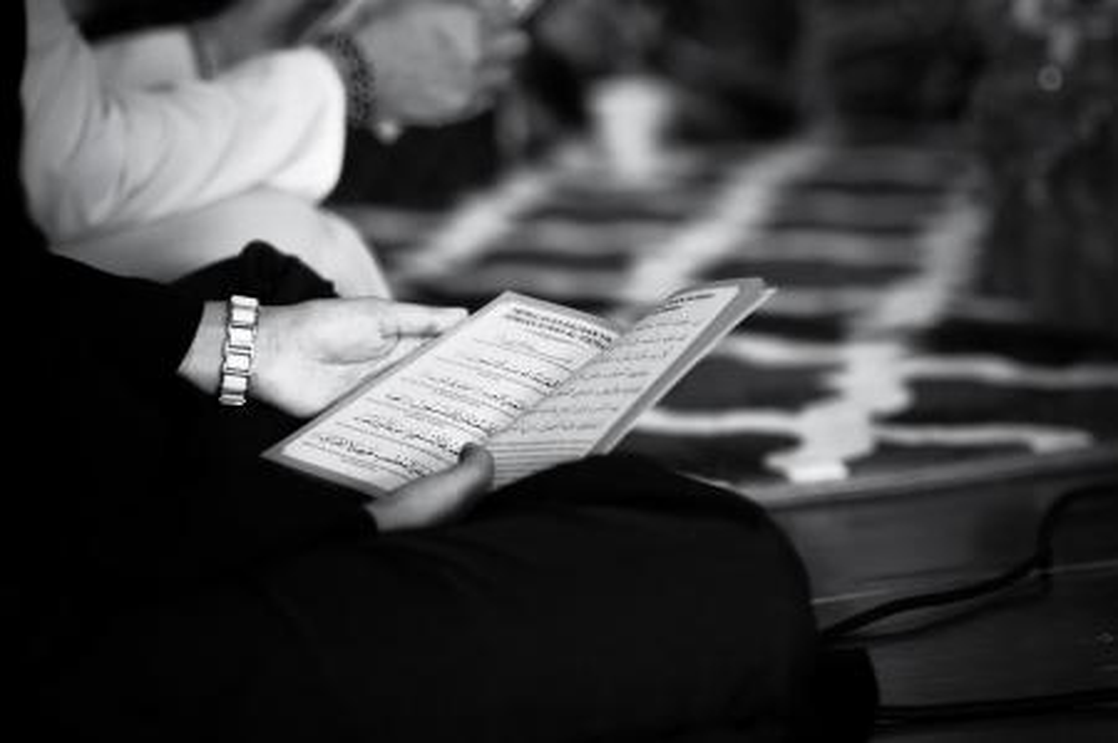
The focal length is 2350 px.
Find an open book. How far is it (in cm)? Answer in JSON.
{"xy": [515, 388], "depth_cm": 123.4}
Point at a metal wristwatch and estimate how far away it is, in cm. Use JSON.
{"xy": [239, 349], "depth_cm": 124.1}
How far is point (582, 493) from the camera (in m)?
1.11
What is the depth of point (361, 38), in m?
1.48
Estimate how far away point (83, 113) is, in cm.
137.5
